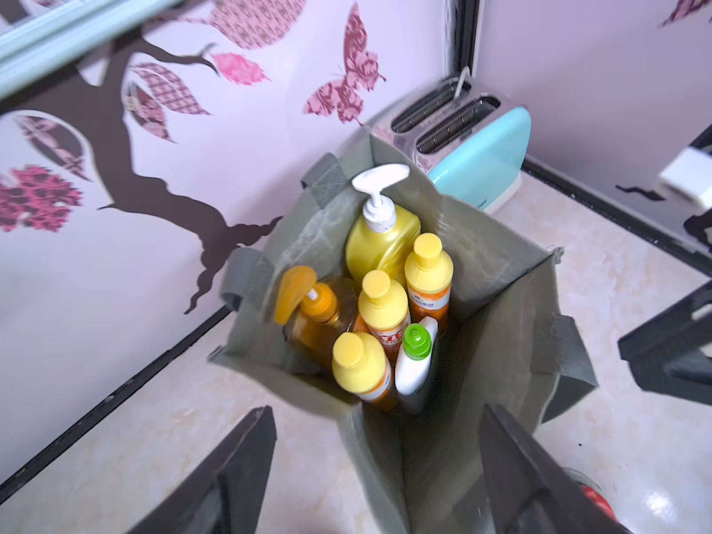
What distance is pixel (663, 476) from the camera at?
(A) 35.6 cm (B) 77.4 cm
A
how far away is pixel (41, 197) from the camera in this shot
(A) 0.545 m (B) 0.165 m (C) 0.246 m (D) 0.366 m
D
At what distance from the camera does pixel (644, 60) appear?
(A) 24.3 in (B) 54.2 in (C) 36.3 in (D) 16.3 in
D
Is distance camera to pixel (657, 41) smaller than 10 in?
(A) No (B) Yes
A
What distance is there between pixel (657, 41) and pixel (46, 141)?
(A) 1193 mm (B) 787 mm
B
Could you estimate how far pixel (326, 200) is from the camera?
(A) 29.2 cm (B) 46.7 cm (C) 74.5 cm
A
